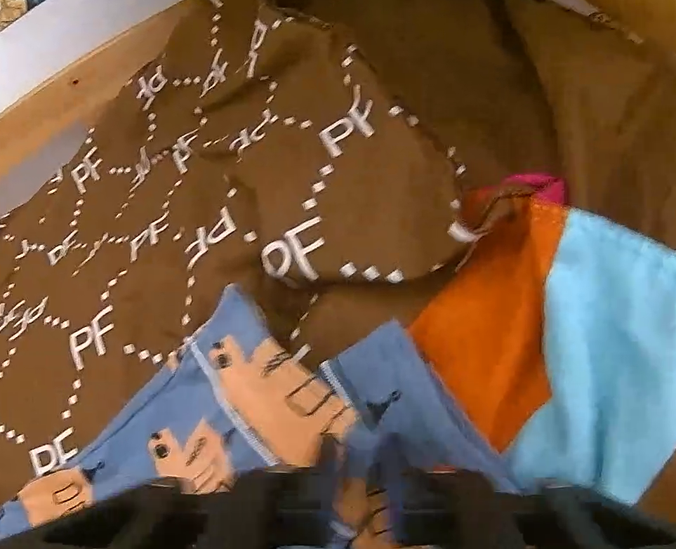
Let me know the depth of the spot at 10,431. Measure in cm. Round it. Answer in a sentence. I'd estimate 26 cm.
depth from camera for the spot at 441,507
Measure in cm. Round it. Tell me briefly. Looks like 9 cm.
Guess how far the spot at 427,207 is from the lens. Measure in cm. Round it. Tell me briefly. 19 cm from the camera.
From where this photo was taken, how far away is the spot at 315,60 (cm)? Round it. Tell me briefly. Depth: 26 cm.
Find the distance between the spot at 434,533 and the camera. Measure in cm. Round it. Answer in a sentence. I'd estimate 9 cm.
Which of these two is further from the camera: the spot at 178,382, the spot at 443,11? Answer in a sentence. I'd go with the spot at 443,11.
If I drew a straight line from the spot at 427,207 to the spot at 315,60, how long would it be (cm)? Round it. Tell me briefly. Somewhere around 12 cm.
